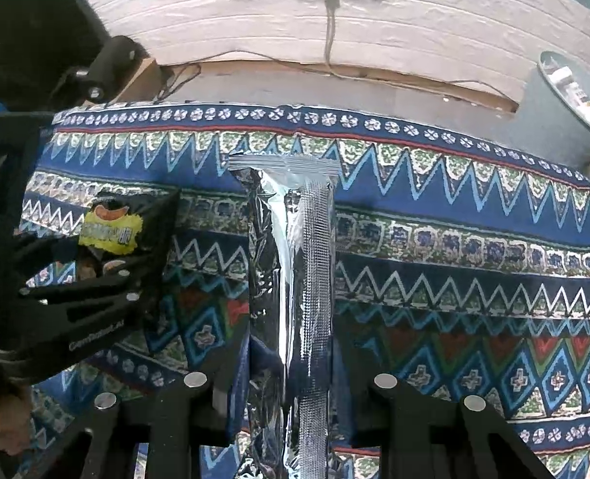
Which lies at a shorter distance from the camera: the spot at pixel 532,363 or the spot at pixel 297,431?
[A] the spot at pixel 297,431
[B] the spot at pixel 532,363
[A] the spot at pixel 297,431
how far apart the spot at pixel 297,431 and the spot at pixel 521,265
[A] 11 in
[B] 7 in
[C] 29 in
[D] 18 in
[B] 7 in
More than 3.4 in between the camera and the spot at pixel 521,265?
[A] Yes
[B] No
[A] Yes
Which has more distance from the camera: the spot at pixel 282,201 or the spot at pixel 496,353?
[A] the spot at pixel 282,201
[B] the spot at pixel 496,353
[B] the spot at pixel 496,353
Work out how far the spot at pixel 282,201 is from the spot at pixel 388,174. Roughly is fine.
5 in
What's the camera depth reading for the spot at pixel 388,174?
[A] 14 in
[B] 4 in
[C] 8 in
[C] 8 in
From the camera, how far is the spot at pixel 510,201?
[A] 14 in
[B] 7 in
[B] 7 in
